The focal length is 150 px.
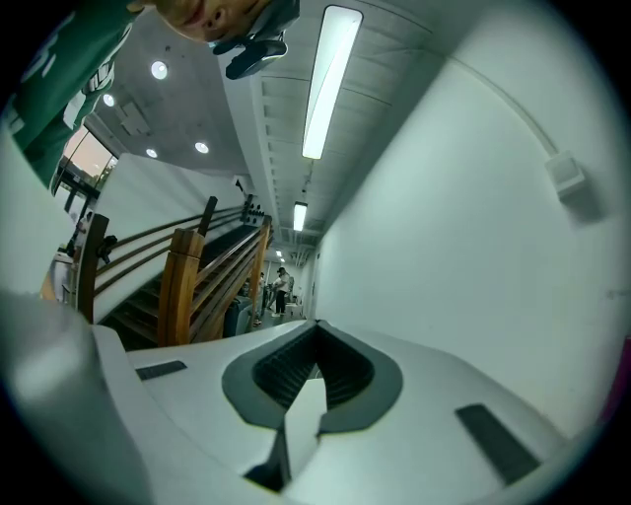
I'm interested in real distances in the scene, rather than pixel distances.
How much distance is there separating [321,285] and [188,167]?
3708 millimetres

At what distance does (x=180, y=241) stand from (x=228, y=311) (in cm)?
151.9

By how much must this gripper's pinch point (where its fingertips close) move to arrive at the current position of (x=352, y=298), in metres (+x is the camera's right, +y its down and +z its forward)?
(0.323, 0.378, 1.163)

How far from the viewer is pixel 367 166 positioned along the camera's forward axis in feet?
4.413

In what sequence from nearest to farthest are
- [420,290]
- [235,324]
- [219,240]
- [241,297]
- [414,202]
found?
[420,290]
[414,202]
[235,324]
[241,297]
[219,240]

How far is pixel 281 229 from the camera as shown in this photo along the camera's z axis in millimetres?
3627

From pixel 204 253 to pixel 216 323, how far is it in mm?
1836

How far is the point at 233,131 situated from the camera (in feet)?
6.473

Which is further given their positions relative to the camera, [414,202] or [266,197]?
[266,197]

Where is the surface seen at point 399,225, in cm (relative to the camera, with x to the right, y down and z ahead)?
(46.5, -13.8, 76.8)

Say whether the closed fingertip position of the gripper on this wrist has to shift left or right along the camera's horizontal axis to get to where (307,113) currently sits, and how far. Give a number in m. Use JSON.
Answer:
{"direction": "left", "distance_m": 0.062}

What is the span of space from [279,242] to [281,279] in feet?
3.218

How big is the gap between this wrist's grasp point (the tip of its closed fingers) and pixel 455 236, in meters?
0.596

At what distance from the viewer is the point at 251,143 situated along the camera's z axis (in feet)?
4.126

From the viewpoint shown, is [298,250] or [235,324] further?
[298,250]

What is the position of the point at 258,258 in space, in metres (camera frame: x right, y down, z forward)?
(-1.129, 0.175, 2.778)

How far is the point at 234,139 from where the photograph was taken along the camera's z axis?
2.152 metres

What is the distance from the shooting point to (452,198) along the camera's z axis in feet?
1.424

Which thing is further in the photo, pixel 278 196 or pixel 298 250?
pixel 298 250

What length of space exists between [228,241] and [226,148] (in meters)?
2.145

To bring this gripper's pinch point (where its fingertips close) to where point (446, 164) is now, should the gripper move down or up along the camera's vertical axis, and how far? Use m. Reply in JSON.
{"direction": "up", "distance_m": 0.409}

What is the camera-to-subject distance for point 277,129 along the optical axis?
4.218 feet

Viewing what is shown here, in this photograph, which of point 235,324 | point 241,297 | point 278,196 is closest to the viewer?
point 235,324

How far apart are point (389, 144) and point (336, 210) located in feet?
5.193

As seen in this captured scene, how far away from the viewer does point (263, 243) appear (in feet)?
9.307

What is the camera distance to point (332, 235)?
2.467m

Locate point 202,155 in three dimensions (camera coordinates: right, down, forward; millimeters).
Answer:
(-2506, -2076, 2458)
